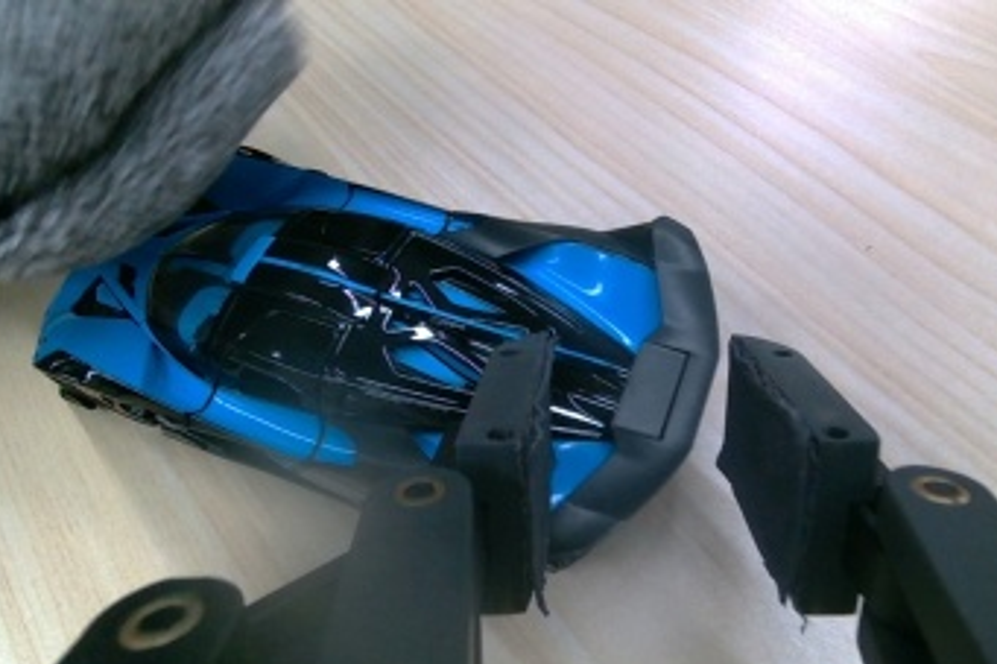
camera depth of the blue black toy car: 4.7 inches
